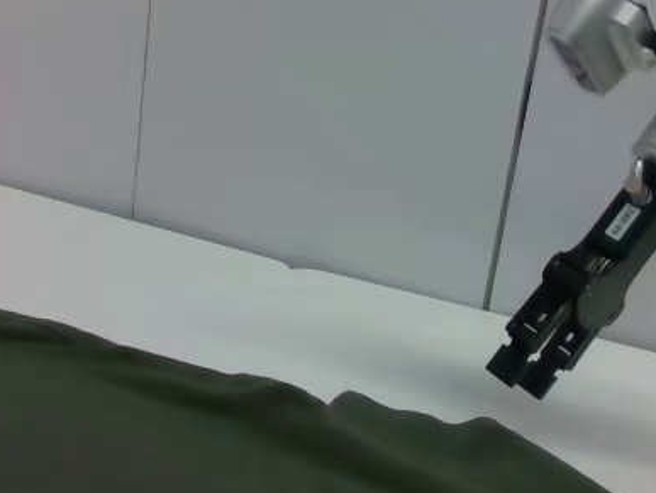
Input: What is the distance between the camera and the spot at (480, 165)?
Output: roughly 36.0 inches
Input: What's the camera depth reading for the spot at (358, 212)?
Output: roughly 38.0 inches
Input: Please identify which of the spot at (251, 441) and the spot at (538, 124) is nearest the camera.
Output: the spot at (251, 441)
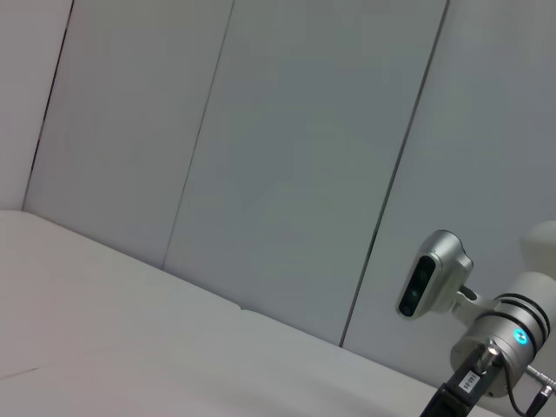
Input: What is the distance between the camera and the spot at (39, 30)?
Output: roughly 41.0 inches
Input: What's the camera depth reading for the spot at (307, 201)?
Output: roughly 35.4 inches
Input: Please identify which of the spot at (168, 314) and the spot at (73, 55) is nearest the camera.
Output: the spot at (168, 314)
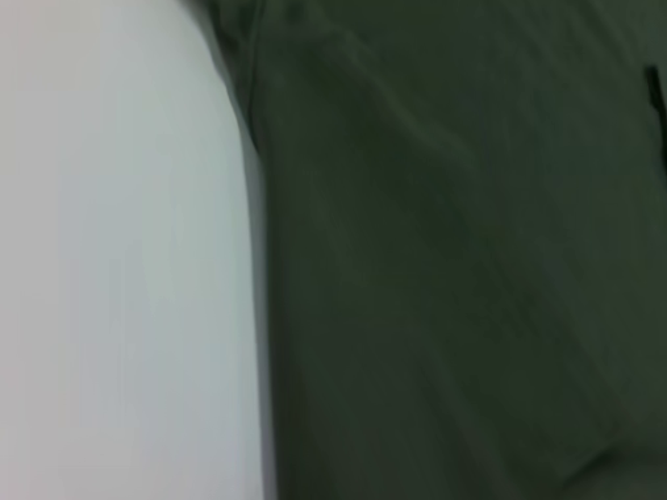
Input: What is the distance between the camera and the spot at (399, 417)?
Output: roughly 10.1 inches
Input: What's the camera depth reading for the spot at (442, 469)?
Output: roughly 10.2 inches
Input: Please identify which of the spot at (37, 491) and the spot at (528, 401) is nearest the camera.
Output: the spot at (37, 491)
